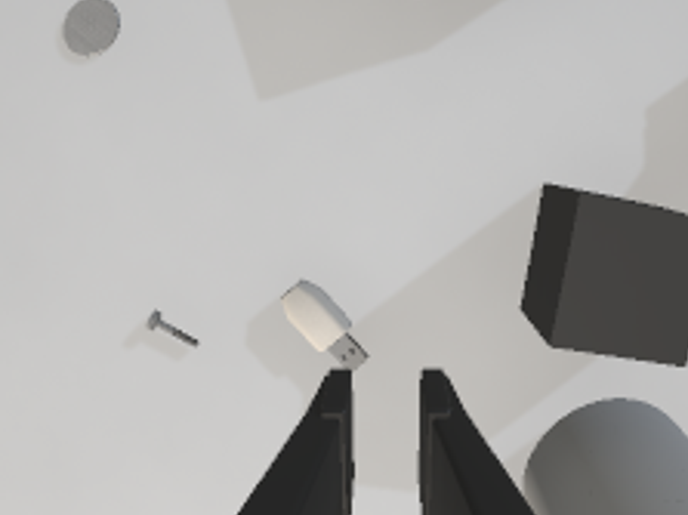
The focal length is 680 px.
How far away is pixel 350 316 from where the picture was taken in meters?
0.228

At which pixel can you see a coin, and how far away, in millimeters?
[91, 26], 214 millimeters

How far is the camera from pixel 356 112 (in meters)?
0.217

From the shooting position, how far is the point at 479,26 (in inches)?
8.25

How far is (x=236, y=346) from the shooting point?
23.3cm

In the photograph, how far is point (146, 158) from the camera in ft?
0.732

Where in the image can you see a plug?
[322,322]

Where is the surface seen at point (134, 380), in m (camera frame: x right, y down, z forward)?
(-0.077, 0.044, 0.237)

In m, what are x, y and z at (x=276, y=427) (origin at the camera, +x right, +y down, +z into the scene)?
(-0.025, 0.061, 0.237)

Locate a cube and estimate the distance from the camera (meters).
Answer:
(618, 276), 0.177 meters

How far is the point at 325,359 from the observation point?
0.231 metres

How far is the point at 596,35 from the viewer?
207 mm

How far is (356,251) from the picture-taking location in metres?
0.225
